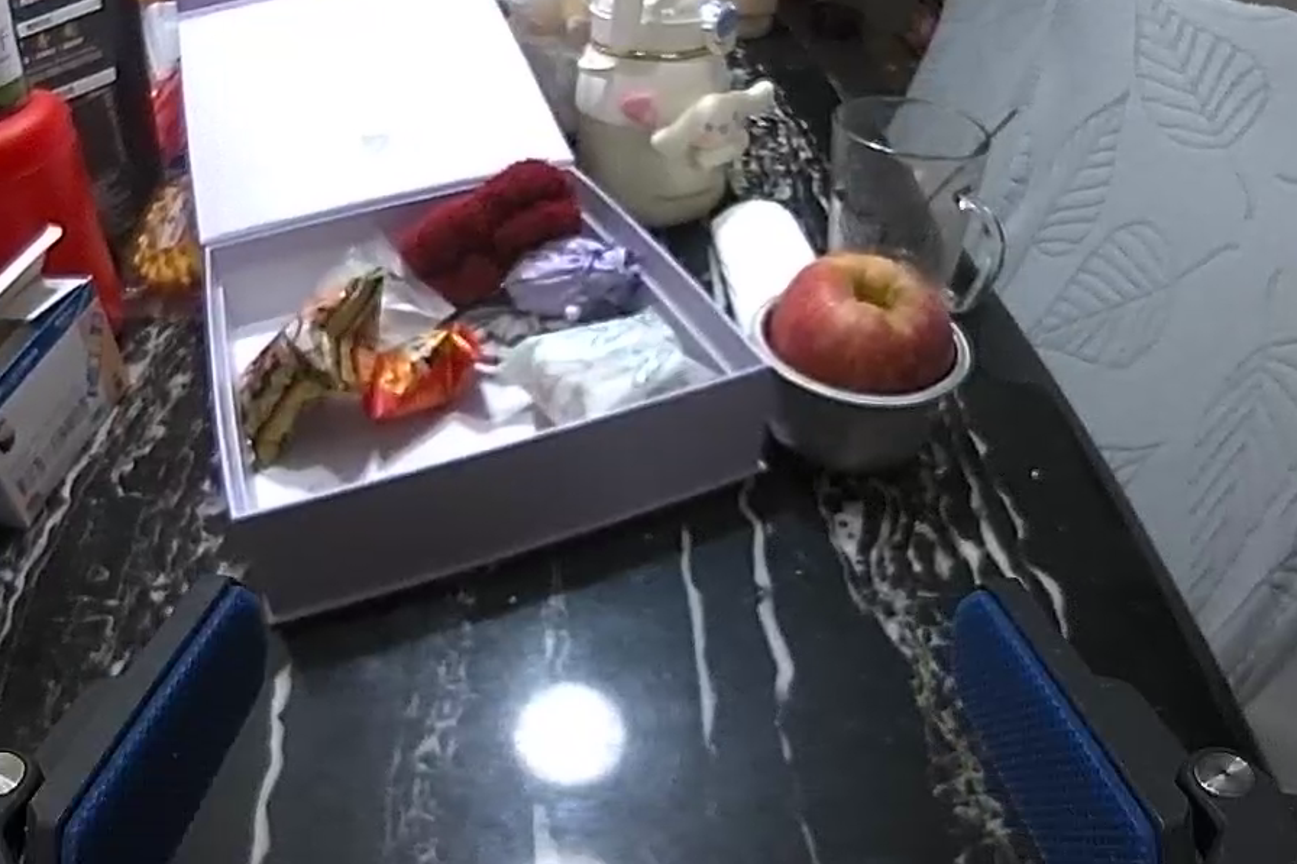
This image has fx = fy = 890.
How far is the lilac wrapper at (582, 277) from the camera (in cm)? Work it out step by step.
Real span: about 6.5 cm
Edges: (509, 300), (633, 263)
Span in the image = sqrt((633 - 509)^2 + (300 - 263)^2) = 129 px
Depth = focal length * real span / span in the image = 890 * 6.5 / 129 = 44.8 cm
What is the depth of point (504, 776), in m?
0.27
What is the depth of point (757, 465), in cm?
38.5
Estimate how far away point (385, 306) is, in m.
0.42
